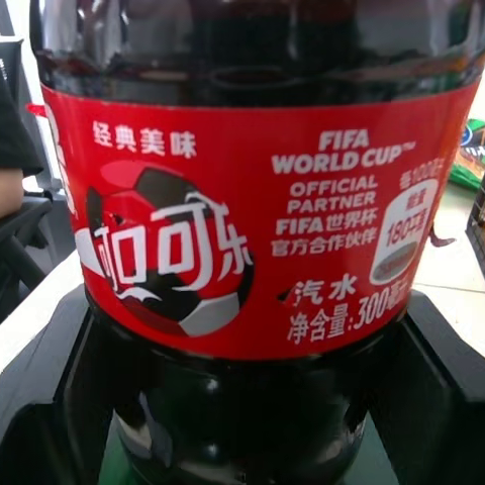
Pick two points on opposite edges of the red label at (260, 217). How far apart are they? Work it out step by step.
True size ≈ 3.3 cm
Edge pixels: (260, 108), (262, 358)
Apparent size = √((262 - 260)² + (358 - 108)²) = 250 px
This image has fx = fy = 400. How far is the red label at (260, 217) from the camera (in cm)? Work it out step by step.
Distance from the camera = focal length · true size / apparent size = 400 · 3.3 / 250 = 5.3 cm
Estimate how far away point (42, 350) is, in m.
0.06
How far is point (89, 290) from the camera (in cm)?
6.7
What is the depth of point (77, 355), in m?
0.06
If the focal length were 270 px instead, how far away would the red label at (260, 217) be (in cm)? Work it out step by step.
Distance from the camera = focal length · true size / apparent size = 270 · 3.3 / 250 = 3.6 cm
